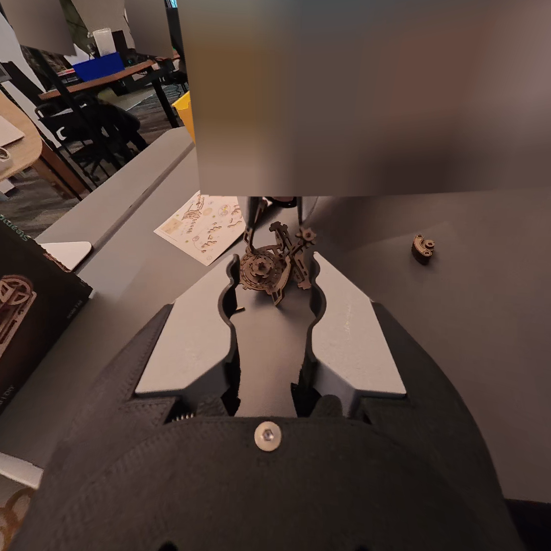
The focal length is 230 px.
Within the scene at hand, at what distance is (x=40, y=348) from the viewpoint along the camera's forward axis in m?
0.228

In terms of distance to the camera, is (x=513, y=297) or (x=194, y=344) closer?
(x=194, y=344)

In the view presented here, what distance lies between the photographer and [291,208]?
1.050ft

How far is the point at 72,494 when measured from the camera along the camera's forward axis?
4.6 cm

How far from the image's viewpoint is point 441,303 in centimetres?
19.1

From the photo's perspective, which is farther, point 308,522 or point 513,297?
point 513,297

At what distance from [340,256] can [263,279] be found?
9.1 cm

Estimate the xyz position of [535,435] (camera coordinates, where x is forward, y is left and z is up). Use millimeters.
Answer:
(130, -147, -90)

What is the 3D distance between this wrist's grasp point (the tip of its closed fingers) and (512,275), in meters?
0.206

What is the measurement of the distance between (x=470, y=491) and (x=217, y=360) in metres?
0.064

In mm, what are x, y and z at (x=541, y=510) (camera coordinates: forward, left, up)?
(108, -124, -110)

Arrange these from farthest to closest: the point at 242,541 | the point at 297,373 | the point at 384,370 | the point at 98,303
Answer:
the point at 98,303 → the point at 297,373 → the point at 384,370 → the point at 242,541

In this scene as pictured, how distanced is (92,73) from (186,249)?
2.390m

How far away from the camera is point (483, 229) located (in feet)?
0.765

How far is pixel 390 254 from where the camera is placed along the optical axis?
0.775 feet

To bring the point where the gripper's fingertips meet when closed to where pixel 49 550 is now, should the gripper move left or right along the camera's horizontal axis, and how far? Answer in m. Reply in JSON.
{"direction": "left", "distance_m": 0.036}

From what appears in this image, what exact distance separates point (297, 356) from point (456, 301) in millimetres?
139

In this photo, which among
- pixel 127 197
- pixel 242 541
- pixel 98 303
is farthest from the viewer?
pixel 127 197

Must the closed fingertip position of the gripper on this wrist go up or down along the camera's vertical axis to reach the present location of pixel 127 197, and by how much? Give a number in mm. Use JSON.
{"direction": "up", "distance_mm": 138}

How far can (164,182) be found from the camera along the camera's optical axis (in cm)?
46.9

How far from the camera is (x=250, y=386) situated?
0.177 m

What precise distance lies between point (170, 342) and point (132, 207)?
44.0 centimetres

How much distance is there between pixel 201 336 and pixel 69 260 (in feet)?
1.249

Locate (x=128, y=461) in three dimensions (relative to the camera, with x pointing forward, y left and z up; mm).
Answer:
(47, 30, -38)

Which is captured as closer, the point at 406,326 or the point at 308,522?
the point at 308,522

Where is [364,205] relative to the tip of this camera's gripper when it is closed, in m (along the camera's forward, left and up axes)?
(0.144, -0.114, 0.076)

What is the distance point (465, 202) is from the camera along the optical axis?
0.264 m
